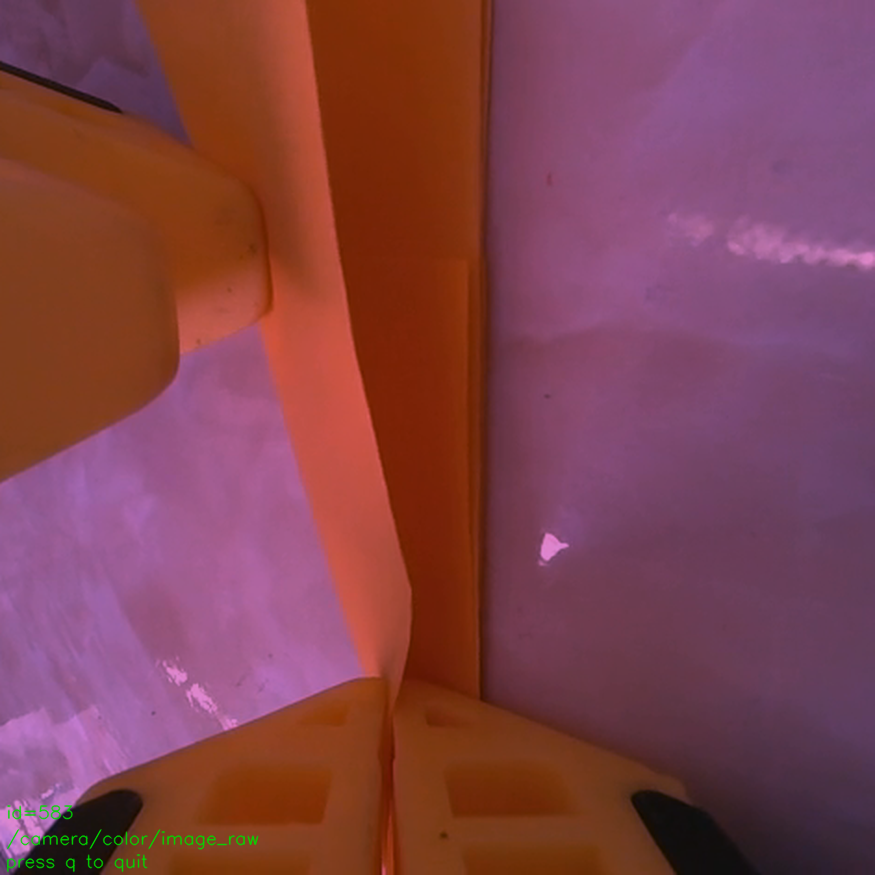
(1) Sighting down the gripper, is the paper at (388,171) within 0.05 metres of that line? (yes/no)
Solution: No.
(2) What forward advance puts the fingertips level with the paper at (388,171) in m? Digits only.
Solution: 0.007
